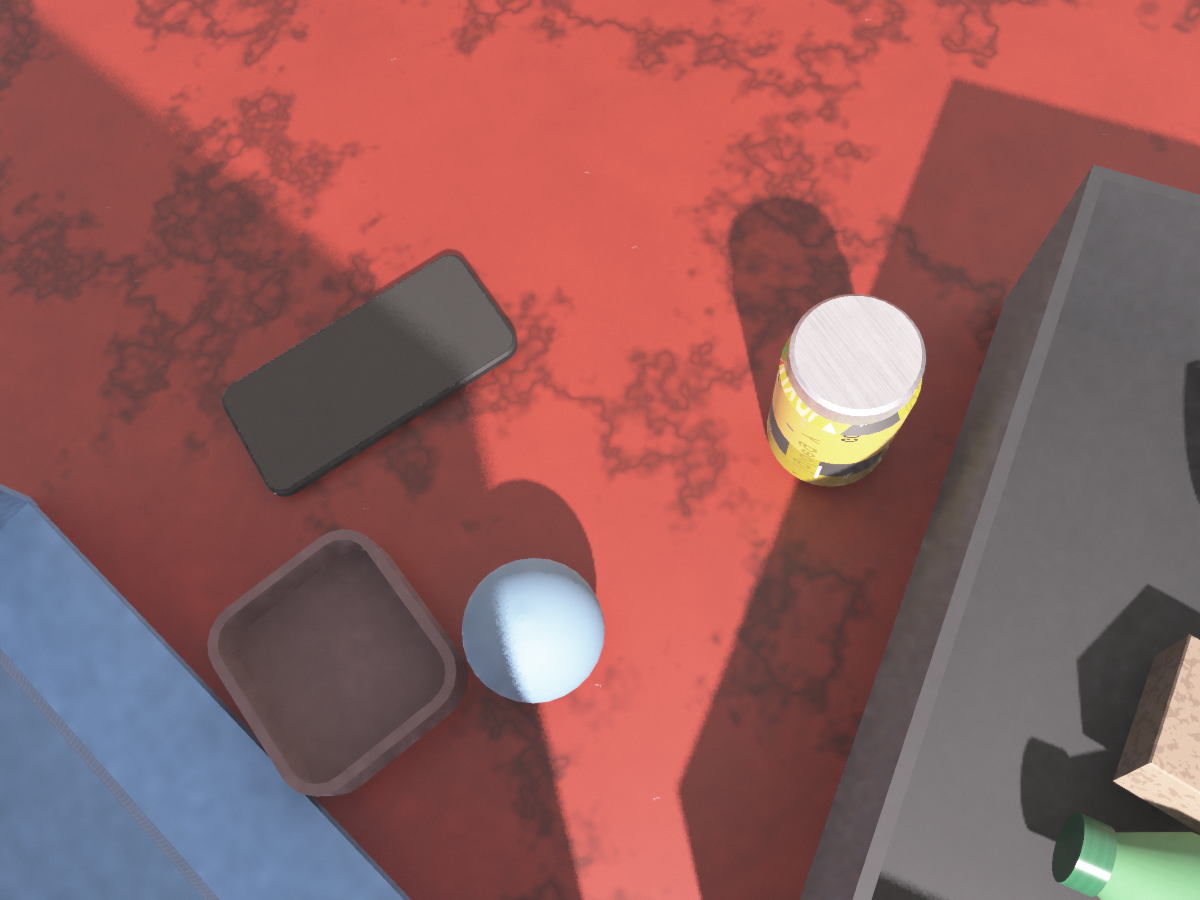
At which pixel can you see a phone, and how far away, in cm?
[368,374], 52.7 cm

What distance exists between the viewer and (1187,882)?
0.374 meters

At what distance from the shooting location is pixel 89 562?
512 mm

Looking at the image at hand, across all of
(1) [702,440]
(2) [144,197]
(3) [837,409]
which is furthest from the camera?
(2) [144,197]

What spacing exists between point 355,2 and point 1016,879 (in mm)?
629

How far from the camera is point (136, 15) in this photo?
64.0 centimetres

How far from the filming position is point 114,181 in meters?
0.597

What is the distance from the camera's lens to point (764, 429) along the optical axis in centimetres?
50.5

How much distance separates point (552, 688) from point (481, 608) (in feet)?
0.156

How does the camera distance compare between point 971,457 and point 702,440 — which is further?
point 702,440

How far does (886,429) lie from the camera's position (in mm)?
416

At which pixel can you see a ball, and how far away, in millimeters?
(533, 630), 415 millimeters

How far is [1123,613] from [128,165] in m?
0.621

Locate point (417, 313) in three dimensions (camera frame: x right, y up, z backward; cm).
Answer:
(-10.3, 7.7, -53.7)

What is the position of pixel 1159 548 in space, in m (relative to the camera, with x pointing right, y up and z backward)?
(0.272, -0.048, -0.464)

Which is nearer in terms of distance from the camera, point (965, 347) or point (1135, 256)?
point (1135, 256)

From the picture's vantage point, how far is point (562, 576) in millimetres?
434

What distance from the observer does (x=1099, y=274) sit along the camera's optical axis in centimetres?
45.8

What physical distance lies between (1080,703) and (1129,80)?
362 millimetres
